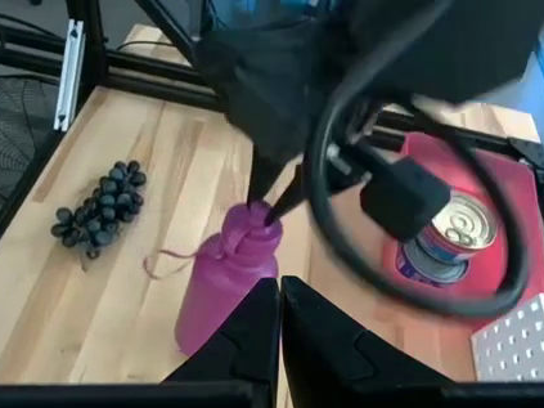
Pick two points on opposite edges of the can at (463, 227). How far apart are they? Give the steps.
True span ≈ 9.0 cm
Endpoints: (438, 259), (482, 205)
Apparent span = √((482 - 438)² + (259 - 205)²) = 70 px
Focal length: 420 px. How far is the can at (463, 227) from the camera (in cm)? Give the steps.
Distance from the camera = focal length · true span / apparent span = 420 · 9.0 / 70 = 54.0 cm
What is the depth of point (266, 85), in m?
0.200
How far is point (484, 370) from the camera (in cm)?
46.2
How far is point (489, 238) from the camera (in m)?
0.492
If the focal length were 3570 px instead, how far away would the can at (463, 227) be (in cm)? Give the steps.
Distance from the camera = focal length · true span / apparent span = 3570 · 9.0 / 70 = 459.0 cm
